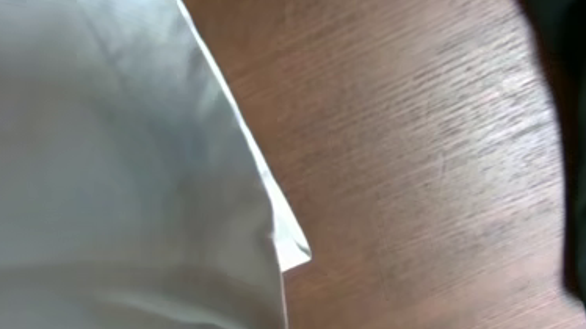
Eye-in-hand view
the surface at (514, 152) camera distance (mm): 217
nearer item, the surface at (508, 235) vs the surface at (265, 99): surface at (265, 99)
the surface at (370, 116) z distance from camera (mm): 200
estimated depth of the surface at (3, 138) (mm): 187
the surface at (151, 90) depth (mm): 185
